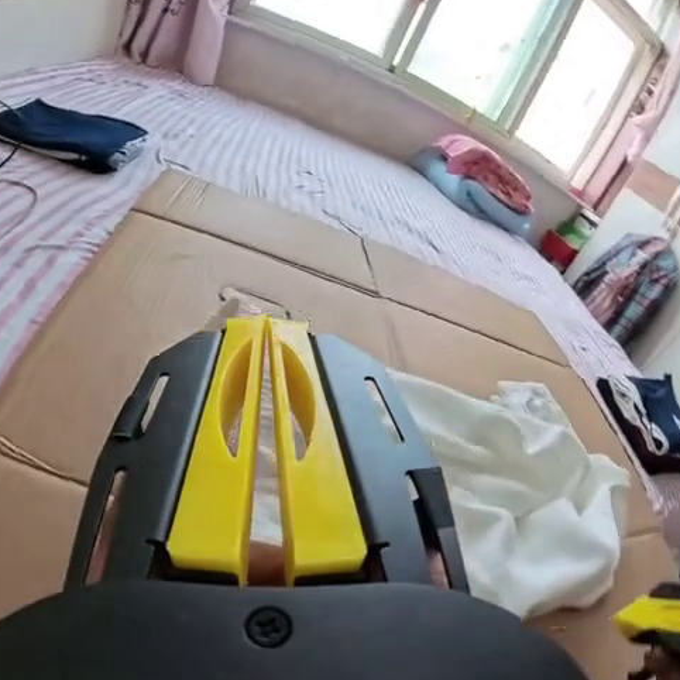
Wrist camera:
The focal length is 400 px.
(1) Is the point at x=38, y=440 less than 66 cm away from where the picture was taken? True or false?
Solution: true
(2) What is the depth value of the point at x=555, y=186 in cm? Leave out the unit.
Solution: 269.6
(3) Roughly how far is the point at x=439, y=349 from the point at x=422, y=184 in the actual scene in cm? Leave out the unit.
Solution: 163.6
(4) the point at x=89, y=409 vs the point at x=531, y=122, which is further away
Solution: point at x=531, y=122
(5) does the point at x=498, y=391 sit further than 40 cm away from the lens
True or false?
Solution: true
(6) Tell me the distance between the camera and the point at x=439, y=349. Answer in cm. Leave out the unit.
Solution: 77.7
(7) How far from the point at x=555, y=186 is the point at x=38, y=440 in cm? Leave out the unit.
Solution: 331.8
